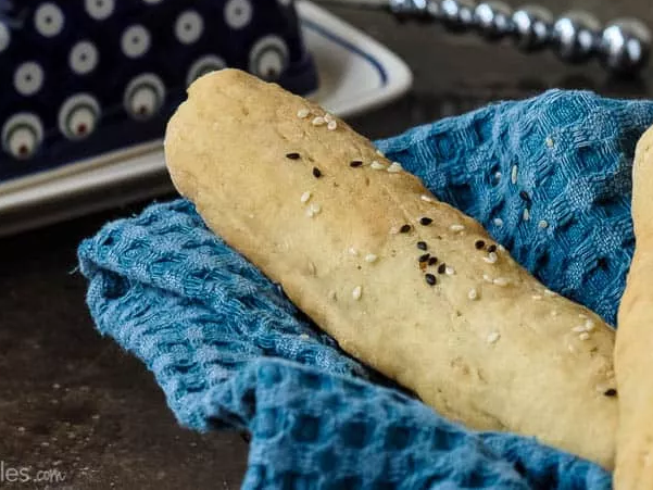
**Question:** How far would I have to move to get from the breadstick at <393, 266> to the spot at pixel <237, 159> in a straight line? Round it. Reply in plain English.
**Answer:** Somewhere around 5 centimeters.

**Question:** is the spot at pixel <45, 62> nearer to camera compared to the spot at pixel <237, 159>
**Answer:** No.

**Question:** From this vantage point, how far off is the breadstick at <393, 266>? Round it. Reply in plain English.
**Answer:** I'd say 43 centimeters.

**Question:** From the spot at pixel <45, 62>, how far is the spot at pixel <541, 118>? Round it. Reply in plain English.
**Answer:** Approximately 17 centimeters.

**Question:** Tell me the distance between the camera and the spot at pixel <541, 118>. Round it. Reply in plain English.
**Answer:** Somewhere near 46 centimeters.

